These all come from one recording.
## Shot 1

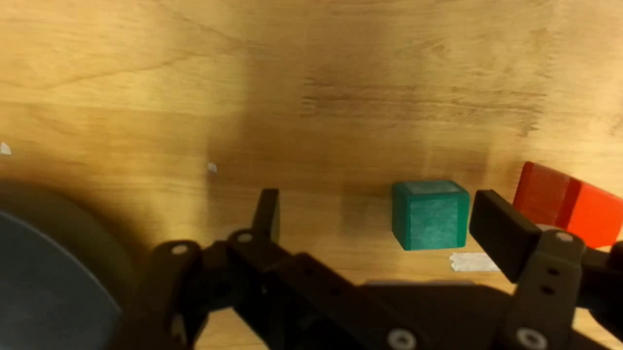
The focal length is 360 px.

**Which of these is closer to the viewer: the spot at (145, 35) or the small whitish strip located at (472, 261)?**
the spot at (145, 35)

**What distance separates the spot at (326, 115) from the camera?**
192mm

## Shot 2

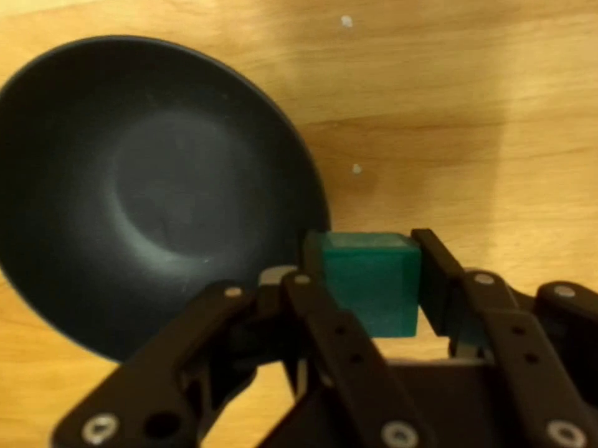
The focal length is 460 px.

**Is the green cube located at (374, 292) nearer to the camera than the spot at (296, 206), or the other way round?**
the green cube located at (374, 292)

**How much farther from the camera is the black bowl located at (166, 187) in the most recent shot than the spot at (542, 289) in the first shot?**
183mm

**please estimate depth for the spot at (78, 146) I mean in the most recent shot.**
243mm

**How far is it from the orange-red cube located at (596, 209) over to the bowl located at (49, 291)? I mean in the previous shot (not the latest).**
296mm

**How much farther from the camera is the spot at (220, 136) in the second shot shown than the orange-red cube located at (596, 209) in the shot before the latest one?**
78mm

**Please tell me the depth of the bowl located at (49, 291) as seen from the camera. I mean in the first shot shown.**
205mm

